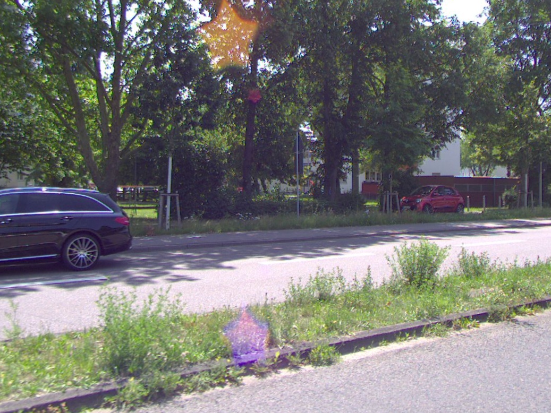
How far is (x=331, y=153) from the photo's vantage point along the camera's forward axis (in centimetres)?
2610

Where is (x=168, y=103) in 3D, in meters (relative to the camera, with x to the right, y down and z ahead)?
(-3.39, -3.13, 16.23)

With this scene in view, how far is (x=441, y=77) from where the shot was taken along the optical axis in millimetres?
25988

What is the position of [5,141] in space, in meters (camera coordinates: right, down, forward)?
(-16.48, -3.80, 31.11)

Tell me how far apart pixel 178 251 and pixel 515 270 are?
6819 millimetres

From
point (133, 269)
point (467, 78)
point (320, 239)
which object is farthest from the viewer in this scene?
point (467, 78)

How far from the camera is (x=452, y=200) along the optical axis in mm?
27733

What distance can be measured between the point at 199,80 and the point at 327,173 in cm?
1098

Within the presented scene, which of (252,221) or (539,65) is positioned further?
(539,65)

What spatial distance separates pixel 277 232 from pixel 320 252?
395 centimetres

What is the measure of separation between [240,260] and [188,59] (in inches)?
300

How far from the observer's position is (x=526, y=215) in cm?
2349

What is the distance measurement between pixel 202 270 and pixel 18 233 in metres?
3.19

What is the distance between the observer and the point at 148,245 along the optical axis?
9984 millimetres

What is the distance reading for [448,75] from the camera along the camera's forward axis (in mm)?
27086

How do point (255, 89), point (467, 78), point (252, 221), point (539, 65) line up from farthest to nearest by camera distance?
point (539, 65) → point (467, 78) → point (255, 89) → point (252, 221)

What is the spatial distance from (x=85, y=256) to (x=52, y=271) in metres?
1.92

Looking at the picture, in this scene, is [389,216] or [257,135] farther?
[257,135]

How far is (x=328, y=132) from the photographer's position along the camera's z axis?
87.7 ft

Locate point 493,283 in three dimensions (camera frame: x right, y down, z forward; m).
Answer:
(2.71, 0.91, 6.67)

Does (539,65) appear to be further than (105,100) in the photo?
Yes

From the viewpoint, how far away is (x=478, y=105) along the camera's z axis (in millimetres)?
29359

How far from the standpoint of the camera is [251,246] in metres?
12.5
